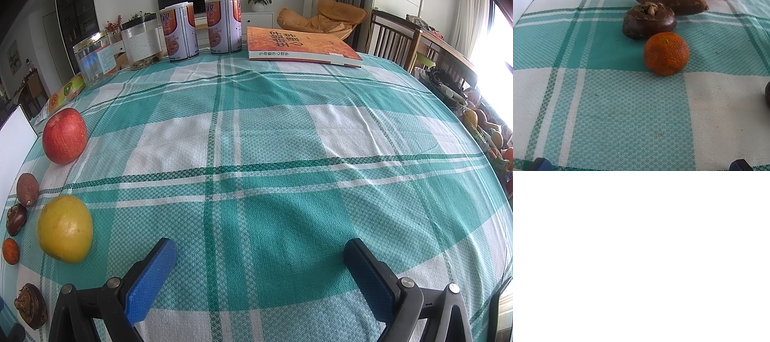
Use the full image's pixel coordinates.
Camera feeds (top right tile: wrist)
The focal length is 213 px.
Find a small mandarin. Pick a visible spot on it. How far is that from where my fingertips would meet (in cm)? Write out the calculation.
Where the fingertips would meet: at (638, 156), depth ~ 13.1 cm
Small mandarin: at (666, 53), depth ~ 13.8 cm
Forward = object depth - fingertip depth = 13.8 - 13.1 = 0.7 cm
Right of the fingertips ~ 1.9 cm
Down from the fingertips ~ -6.6 cm
Total distance = sqrt(forward**2 + right**2 + down**2) = sqrt(0.7**2 + 1.9**2 + (-6.6)**2) = 6.9 cm
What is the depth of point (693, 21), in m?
0.20
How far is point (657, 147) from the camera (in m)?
0.12
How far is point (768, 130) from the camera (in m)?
0.12
